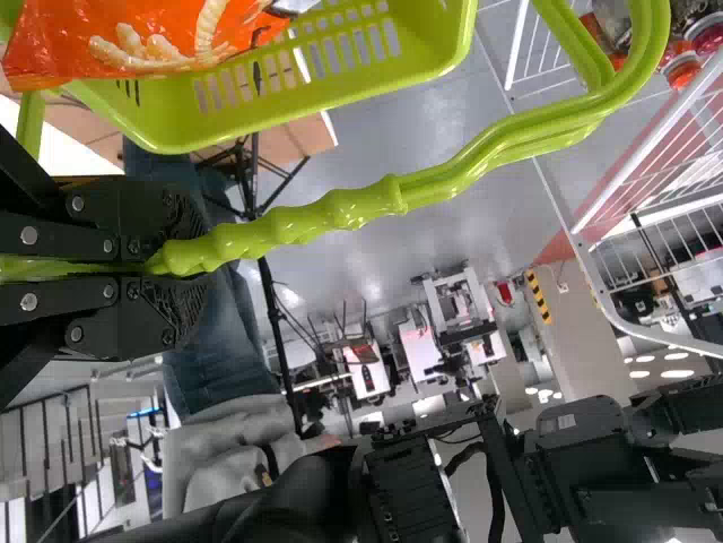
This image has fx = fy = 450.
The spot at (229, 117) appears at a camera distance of 15.1 in.
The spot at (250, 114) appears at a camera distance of 15.0 in.
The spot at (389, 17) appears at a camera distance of 14.4 in.
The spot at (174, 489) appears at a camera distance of 41.2 in.
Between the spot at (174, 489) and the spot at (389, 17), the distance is 43.5 in.
